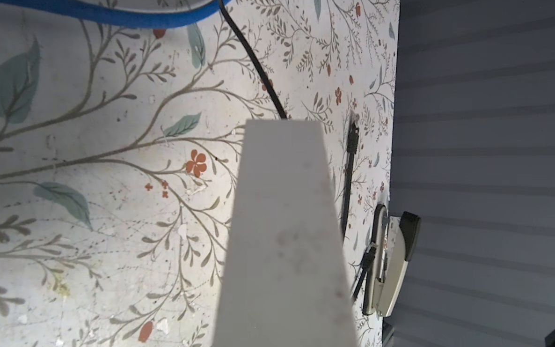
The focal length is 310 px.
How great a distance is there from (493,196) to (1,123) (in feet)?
1.983

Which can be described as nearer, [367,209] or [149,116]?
[149,116]

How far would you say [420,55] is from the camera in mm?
579

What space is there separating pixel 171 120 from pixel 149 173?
31mm

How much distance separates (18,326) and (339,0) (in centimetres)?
35.9

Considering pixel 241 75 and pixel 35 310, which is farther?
pixel 241 75

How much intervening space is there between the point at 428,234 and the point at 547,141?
0.706 feet

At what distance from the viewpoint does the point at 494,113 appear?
1.694ft

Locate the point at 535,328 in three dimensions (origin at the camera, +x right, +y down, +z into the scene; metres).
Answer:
(0.412, 0.233, 0.478)

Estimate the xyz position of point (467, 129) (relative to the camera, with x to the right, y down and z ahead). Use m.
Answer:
(0.316, -0.066, 0.537)

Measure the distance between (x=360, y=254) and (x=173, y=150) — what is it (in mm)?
325

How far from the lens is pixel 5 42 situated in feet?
0.400

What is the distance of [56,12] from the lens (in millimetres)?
128

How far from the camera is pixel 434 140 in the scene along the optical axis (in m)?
0.565

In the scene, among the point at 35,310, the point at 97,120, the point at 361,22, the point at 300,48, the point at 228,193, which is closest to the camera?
the point at 35,310

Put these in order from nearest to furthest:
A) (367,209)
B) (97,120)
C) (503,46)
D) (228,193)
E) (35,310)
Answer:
(35,310) → (97,120) → (228,193) → (367,209) → (503,46)

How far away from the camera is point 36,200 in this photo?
0.418 ft

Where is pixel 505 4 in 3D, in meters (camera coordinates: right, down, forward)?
(0.346, -0.235, 0.512)

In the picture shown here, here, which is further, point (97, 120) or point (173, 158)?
point (173, 158)

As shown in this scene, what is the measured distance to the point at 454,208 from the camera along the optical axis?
547 millimetres

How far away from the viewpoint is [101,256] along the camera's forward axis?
147mm

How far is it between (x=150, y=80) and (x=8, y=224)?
0.088 metres

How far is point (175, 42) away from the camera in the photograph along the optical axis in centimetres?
18.1
